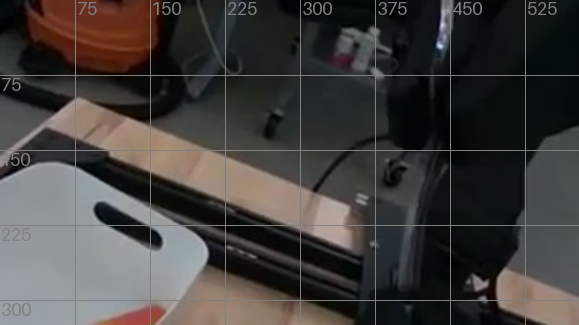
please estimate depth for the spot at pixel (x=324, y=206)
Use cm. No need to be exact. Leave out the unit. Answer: 67
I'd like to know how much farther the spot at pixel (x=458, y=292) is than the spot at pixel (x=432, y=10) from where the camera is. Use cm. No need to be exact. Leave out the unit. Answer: 41
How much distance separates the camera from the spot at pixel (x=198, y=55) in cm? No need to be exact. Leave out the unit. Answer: 292
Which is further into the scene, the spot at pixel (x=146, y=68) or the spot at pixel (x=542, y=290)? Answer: spot at pixel (x=146, y=68)
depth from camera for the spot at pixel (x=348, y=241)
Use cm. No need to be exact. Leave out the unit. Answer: 62
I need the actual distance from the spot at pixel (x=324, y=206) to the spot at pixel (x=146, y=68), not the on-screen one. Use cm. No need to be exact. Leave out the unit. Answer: 205
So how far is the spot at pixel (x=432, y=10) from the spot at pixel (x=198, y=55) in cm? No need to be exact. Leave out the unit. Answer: 288
